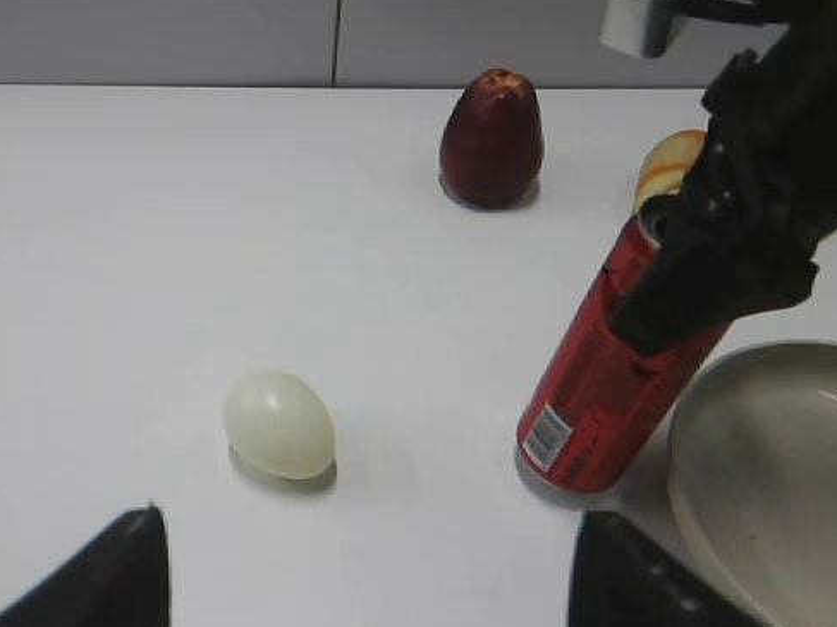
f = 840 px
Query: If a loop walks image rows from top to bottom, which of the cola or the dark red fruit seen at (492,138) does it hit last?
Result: The cola
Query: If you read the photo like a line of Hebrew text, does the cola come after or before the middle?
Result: Before
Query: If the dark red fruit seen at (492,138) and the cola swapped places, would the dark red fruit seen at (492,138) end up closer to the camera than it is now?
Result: Yes
